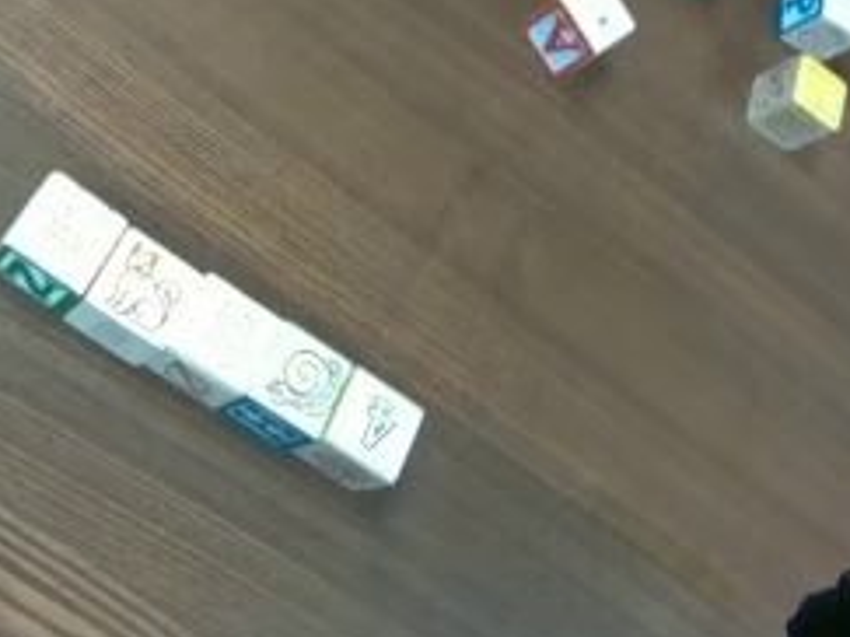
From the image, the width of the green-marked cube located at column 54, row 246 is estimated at 2.8 centimeters.
